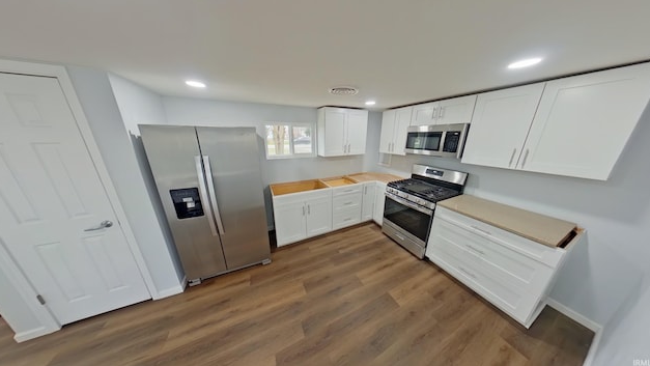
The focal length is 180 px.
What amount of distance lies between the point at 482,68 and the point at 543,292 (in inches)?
76.4

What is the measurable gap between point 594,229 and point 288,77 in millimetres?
3028

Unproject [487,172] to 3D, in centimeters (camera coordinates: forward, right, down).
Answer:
(219, 202, -13)

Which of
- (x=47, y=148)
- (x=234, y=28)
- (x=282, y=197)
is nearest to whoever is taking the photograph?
(x=234, y=28)

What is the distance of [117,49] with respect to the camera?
1043mm

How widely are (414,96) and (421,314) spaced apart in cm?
247

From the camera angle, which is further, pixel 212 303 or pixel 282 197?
pixel 282 197

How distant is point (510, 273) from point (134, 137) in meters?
3.70

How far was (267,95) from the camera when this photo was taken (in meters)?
2.22

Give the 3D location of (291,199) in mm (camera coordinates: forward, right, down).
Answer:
(2653, -498, 246)

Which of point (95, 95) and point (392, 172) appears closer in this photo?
point (95, 95)

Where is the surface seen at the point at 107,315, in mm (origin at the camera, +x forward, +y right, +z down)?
(1749, -2143, 1304)

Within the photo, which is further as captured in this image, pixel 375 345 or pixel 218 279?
pixel 218 279

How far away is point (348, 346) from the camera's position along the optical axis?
1512mm

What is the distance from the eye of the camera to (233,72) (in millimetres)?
1423

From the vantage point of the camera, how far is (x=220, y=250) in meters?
2.14

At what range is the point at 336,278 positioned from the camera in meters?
2.19

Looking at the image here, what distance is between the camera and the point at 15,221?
1.37 metres

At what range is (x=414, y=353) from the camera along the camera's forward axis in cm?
147

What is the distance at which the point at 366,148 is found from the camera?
368cm

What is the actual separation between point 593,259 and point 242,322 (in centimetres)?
328

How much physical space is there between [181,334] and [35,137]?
1918mm

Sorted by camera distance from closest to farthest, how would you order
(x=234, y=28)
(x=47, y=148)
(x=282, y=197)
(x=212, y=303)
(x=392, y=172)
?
(x=234, y=28)
(x=47, y=148)
(x=212, y=303)
(x=282, y=197)
(x=392, y=172)
